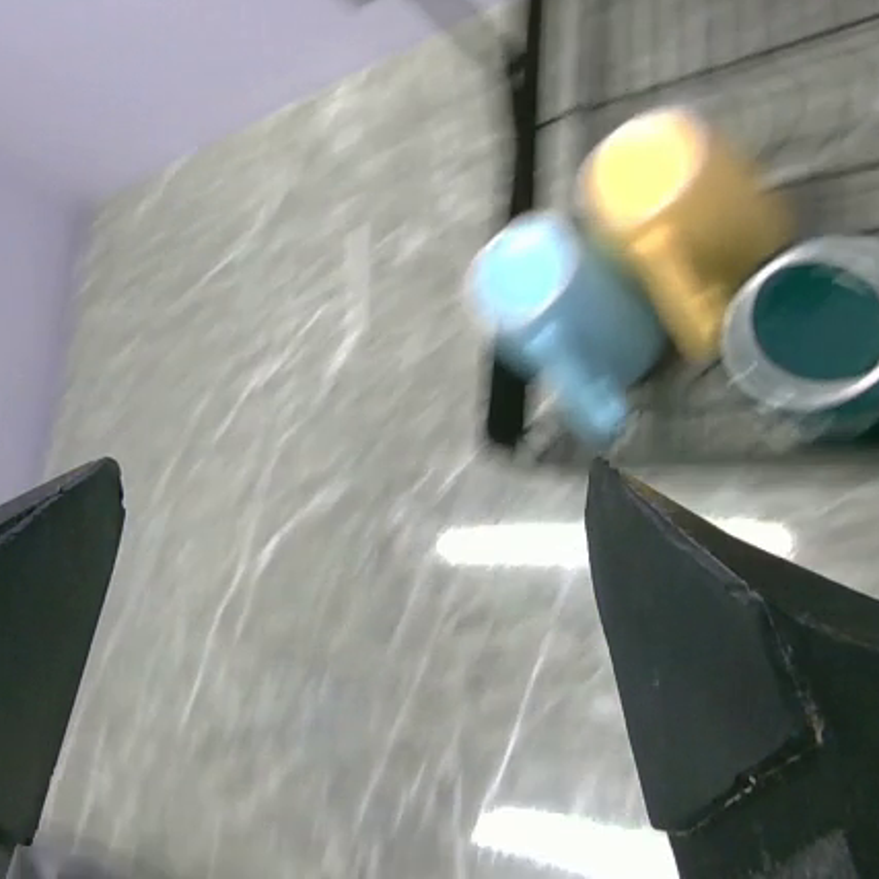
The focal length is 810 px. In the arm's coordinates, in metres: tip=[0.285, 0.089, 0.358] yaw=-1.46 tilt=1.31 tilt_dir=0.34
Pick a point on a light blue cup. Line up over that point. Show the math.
Light blue cup: pixel (565, 318)
Spot straight below the gripper: (828, 604)
Offset right in the picture ≈ -0.073 m
Offset up in the picture ≈ 0.138 m
Picture right, in the arm's axes = (cos(yaw), sin(yaw)) = (cos(-1.46), sin(-1.46)) = (0.111, -0.994)
Picture up, in the arm's axes = (-sin(yaw), cos(yaw)) = (0.994, 0.111)
Move = offset right · picture right + offset up · picture up = -0.073 · (0.111, -0.994) + 0.138 · (0.994, 0.111) = (0.129, 0.088) m
Target = tip + move = (0.285, 0.089) + (0.129, 0.088) = (0.414, 0.177) m
Distance to move = √(0.129² + 0.088²) = 0.156 m
Lined up already (within 0.02 m)? 0.156 ≥ 0.02, so no
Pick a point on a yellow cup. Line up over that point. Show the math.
Yellow cup: pixel (672, 194)
Spot straight below the gripper: (828, 604)
Offset right in the picture ≈ -0.007 m
Offset up in the picture ≈ 0.177 m
Picture right, in the arm's axes = (cos(yaw), sin(yaw)) = (cos(-1.46), sin(-1.46)) = (0.111, -0.994)
Picture up, in the arm's axes = (-sin(yaw), cos(yaw)) = (0.994, 0.111)
Move = offset right · picture right + offset up · picture up = -0.007 · (0.111, -0.994) + 0.177 · (0.994, 0.111) = (0.175, 0.027) m
Target = tip + move = (0.285, 0.089) + (0.175, 0.027) = (0.460, 0.116) m
Distance to move = √(0.175² + 0.027²) = 0.177 m
Lined up already (within 0.02 m)? 0.177 ≥ 0.02, so no
